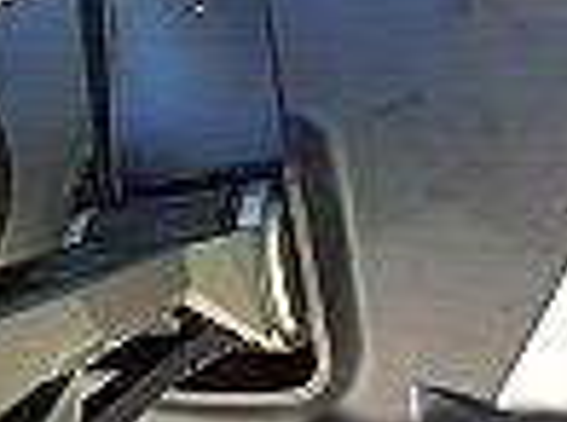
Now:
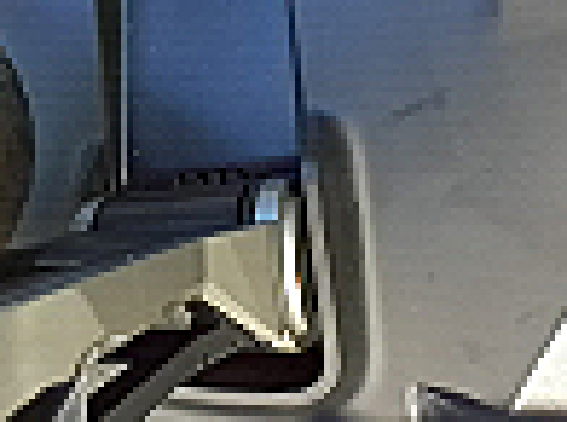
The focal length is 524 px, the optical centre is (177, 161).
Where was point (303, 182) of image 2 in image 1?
[286, 185]
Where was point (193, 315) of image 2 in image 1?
[180, 320]
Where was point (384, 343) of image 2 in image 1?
[375, 340]
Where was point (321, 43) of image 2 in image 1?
[297, 47]
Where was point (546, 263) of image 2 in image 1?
[528, 253]
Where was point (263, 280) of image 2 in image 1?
[248, 284]
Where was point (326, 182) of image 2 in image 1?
[309, 184]
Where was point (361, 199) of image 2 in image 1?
[344, 199]
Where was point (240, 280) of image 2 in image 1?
[225, 285]
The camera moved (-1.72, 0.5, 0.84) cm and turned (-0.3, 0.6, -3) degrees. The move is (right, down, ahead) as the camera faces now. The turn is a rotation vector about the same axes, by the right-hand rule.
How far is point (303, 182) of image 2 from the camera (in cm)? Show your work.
In image 1: (286, 185)
Lens distortion: small
Corrected for the turn = (286, 185) rotated by (0.3, -0.6, 3) degrees = (279, 188)
Shift in x = 279 - 303 = -24 px
Pixels from centre = 279 - 177 = 102 px
Depth = (focal length * move right - pixels from centre * move ahead) / shift = (524 * (-1.72) - 102 * 0.84) / (-24) = (-901.28 - 85.68) / (-24) = -986.96 / (-24) = 41.1 cm
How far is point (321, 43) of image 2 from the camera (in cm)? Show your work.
In image 1: (297, 47)
Lens distortion: small
Corrected for the turn = (297, 47) rotated by (0.3, -0.6, 3) degrees = (297, 51)
Shift in x = 297 - 321 = -24 px
Pixels from centre = 297 - 177 = 120 px
Depth = (focal length * move right - pixels from centre * move ahead) / shift = (524 * (-1.72) - 120 * 0.84) / (-24) = (-901.28 - 100.8) / (-24) = -1002.08 / (-24) = 41.8 cm
